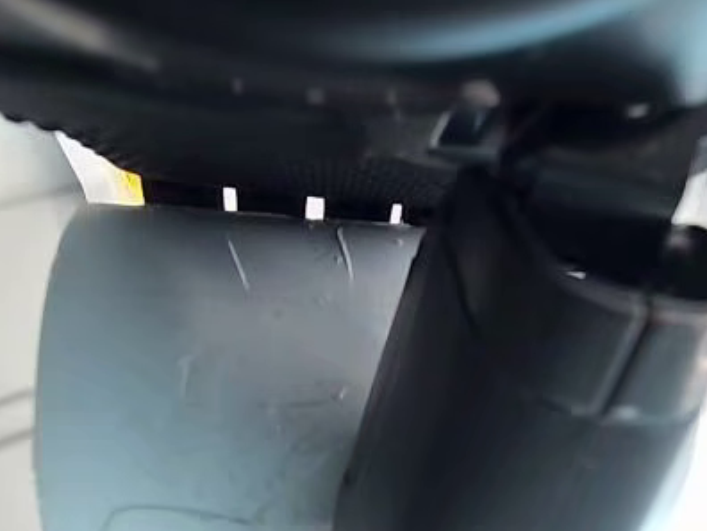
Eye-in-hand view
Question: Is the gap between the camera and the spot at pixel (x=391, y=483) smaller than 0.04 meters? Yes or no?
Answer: no

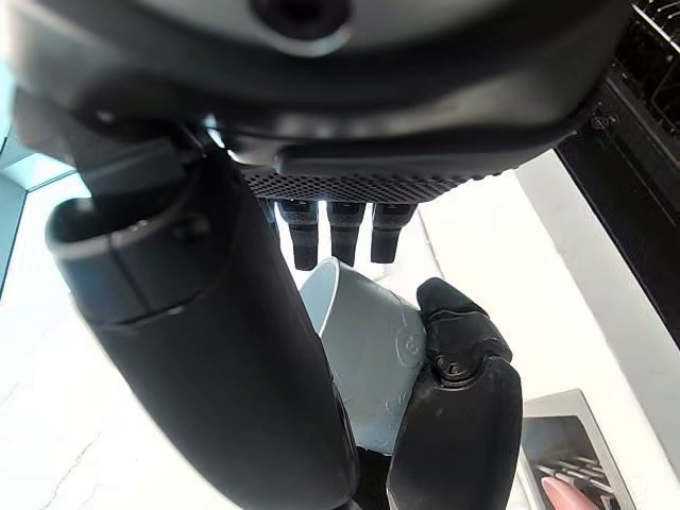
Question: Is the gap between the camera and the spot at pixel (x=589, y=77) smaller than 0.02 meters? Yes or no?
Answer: no

